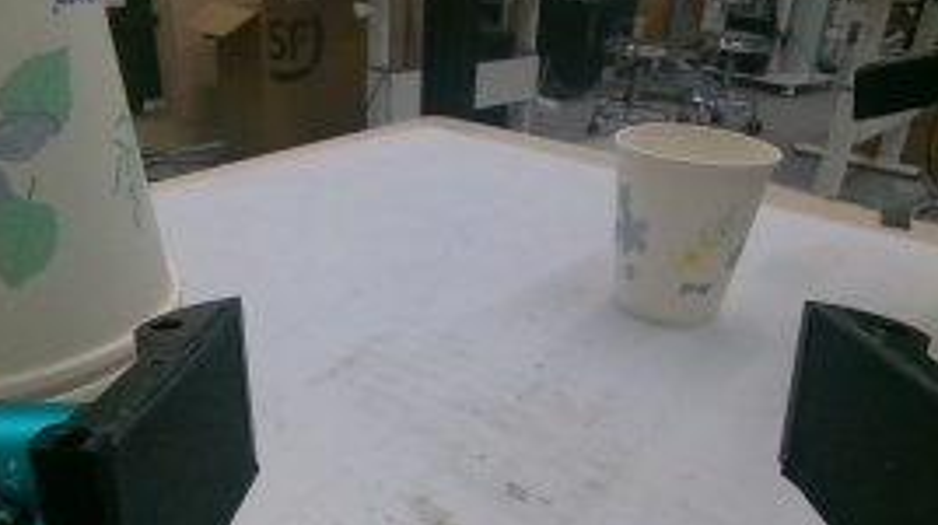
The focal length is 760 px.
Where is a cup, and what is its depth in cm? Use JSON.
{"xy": [691, 169], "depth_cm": 31.8}
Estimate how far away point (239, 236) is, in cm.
43.3
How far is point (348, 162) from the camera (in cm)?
57.4
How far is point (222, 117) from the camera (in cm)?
269.3
